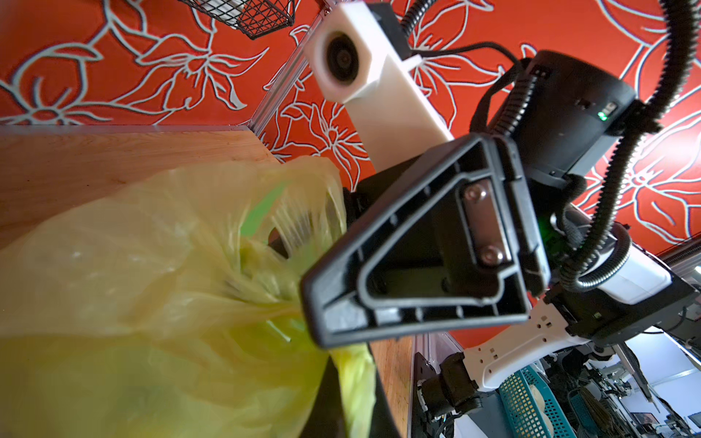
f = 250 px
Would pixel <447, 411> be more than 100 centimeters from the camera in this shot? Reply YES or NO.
NO.

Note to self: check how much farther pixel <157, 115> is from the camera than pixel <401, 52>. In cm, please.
~34.0 centimeters.

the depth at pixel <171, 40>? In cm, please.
~39.6 centimeters.

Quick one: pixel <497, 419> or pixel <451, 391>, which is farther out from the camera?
Pixel <497, 419>.

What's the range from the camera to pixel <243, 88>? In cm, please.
~60.4 centimeters.

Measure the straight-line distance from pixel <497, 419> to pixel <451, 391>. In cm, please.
~36.9 centimeters.

